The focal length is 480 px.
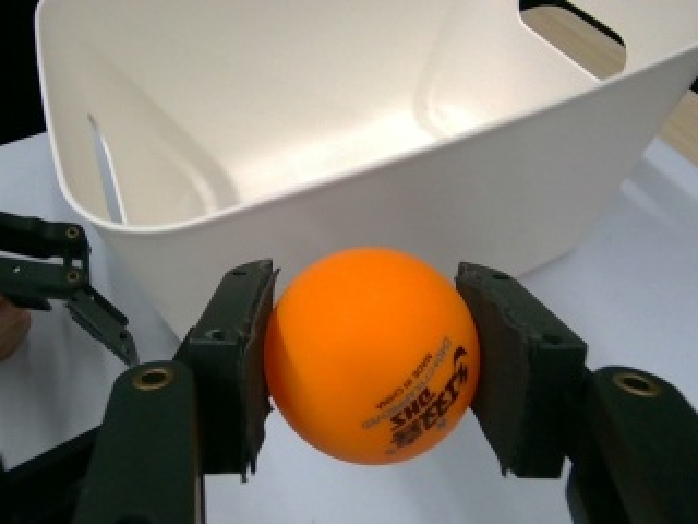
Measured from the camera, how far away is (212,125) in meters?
0.310

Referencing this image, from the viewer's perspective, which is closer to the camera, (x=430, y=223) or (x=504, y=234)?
(x=430, y=223)

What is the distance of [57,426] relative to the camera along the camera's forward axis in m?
0.243

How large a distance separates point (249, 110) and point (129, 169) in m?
0.097

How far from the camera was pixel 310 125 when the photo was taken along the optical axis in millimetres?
346

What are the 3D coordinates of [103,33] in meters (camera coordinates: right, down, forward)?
(-0.127, -0.118, 0.236)

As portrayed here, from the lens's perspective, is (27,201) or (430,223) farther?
(27,201)

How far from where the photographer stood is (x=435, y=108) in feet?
1.212

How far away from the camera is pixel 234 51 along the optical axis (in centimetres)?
28.2

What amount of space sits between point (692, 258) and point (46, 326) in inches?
15.66

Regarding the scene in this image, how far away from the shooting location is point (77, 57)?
0.739 ft

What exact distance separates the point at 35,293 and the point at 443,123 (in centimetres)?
29.4

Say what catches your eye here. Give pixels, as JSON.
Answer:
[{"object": "orange ball", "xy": [371, 354]}]

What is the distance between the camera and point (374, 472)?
23.2 cm

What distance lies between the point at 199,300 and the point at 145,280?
2.1 cm

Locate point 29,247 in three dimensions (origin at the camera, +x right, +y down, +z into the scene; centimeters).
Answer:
(-14.8, -0.7, 20.9)

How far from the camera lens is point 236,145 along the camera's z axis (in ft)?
1.081

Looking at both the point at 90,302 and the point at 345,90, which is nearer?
the point at 90,302
